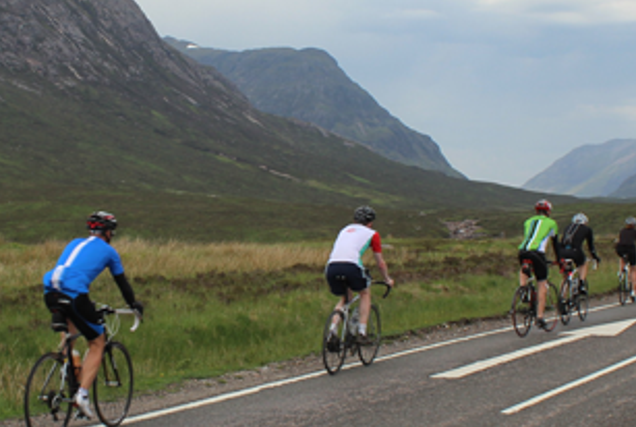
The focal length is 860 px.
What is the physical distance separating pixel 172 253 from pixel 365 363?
17896 mm

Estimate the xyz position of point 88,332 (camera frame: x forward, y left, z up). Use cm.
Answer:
(952, 258, -134)

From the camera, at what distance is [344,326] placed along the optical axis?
13.8 m

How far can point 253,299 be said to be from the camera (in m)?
21.2

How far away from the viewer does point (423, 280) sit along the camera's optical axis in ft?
88.9

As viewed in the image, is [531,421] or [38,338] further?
[38,338]

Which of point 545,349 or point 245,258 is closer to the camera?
point 545,349

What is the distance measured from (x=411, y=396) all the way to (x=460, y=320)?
8.82m

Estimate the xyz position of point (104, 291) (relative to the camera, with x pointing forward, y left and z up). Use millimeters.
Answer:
(21797, 5475, -2012)

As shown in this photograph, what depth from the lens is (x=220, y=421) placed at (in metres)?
9.99

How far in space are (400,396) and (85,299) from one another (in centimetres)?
441

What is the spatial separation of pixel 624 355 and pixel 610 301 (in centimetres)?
1072

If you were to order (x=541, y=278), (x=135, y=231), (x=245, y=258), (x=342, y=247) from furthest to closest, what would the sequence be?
1. (x=135, y=231)
2. (x=245, y=258)
3. (x=541, y=278)
4. (x=342, y=247)

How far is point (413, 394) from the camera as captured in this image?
1171cm

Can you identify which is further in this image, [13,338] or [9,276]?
[9,276]

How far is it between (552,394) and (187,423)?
4828 mm

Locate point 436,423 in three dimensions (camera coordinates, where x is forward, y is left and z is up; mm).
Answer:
(10072, -1253, -2311)

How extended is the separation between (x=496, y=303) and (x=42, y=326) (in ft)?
39.3

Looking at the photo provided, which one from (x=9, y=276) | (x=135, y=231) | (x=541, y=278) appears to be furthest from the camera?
(x=135, y=231)

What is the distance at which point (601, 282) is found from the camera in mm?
28859

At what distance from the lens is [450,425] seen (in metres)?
10.00

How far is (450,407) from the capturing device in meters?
11.0

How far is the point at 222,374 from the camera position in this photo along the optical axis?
13.2 m
